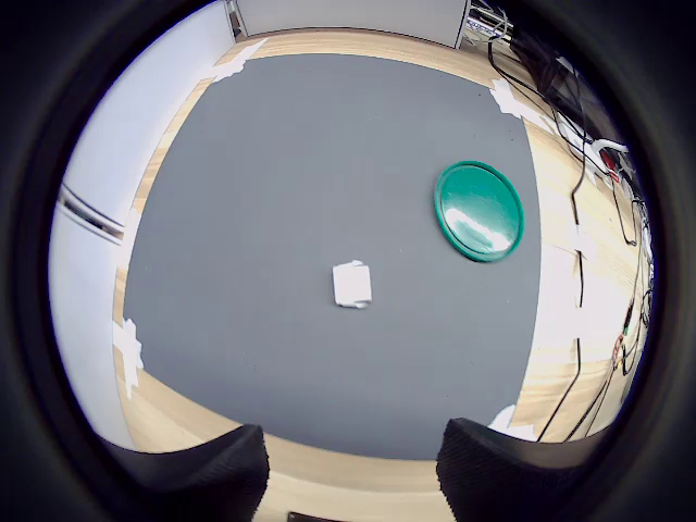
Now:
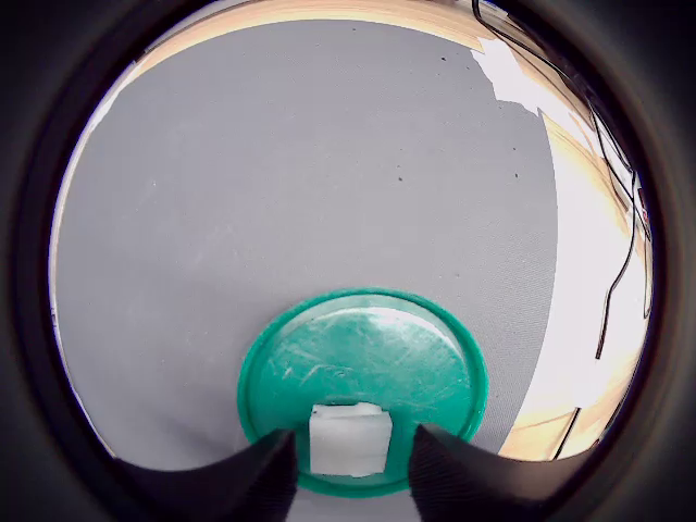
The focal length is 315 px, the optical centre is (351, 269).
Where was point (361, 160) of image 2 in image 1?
[461, 129]
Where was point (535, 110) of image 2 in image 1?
[519, 116]
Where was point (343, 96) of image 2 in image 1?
[448, 107]
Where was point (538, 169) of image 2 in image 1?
[520, 138]
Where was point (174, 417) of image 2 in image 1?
[380, 225]
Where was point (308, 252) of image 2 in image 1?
[451, 152]
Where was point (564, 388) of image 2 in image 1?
[560, 229]
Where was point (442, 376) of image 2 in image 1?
[502, 195]
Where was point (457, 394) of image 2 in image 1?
[509, 204]
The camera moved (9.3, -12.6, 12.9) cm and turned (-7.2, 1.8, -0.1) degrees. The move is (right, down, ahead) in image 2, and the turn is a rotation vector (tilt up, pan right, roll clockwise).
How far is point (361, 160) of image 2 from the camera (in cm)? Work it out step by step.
In image 1: (461, 129)
Lens distortion: too large to triangulate
Estimated depth ≈ 9.7 cm
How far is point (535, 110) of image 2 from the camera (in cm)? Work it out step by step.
In image 1: (519, 116)
Lens distortion: too large to triangulate
Estimated depth ≈ 9.9 cm
